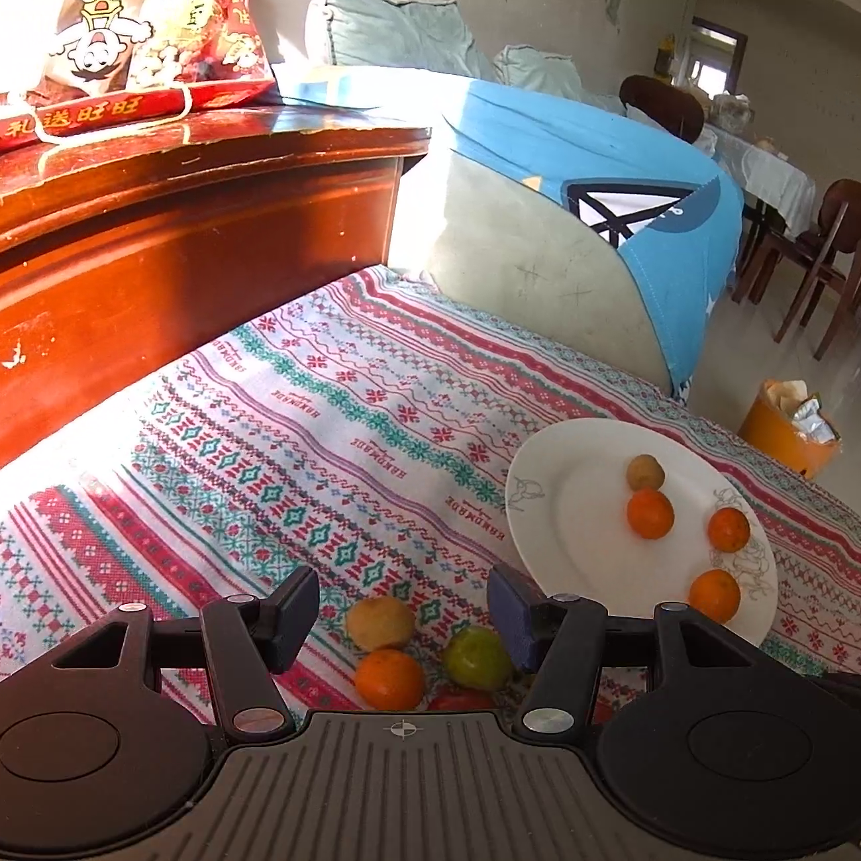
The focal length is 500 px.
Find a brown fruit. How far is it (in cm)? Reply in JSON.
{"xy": [376, 623], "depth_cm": 20.3}
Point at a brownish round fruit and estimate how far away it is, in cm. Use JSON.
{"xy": [644, 470], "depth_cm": 30.0}
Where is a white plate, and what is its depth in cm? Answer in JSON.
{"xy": [567, 489], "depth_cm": 30.2}
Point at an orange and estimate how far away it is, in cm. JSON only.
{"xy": [391, 683], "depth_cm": 18.3}
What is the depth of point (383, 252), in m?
0.473
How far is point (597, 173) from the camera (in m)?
0.338
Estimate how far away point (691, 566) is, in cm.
26.9
